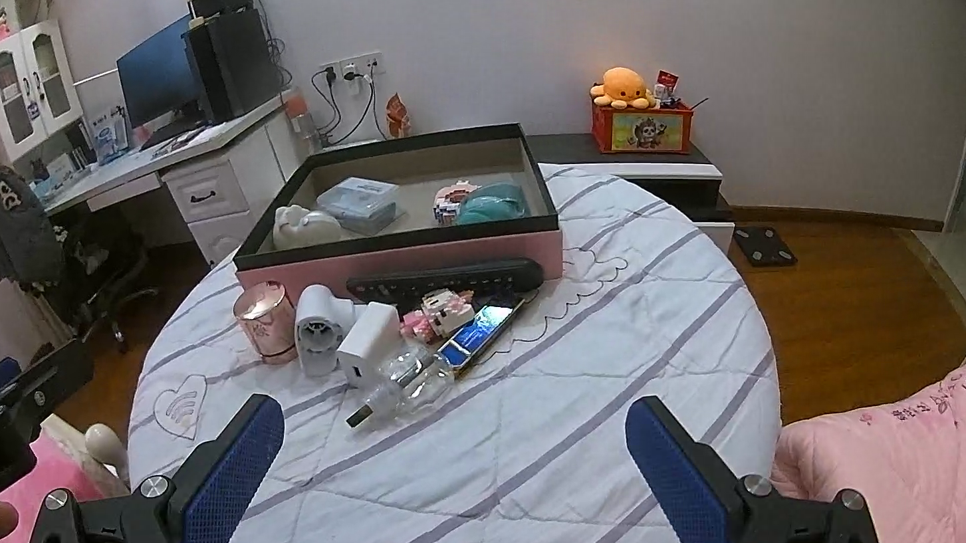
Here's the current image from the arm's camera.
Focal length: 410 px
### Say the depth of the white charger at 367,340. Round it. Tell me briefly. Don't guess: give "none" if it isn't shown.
That's 0.26 m.

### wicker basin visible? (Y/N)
N

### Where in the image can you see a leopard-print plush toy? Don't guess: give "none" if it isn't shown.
none

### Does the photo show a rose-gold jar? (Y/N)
Y

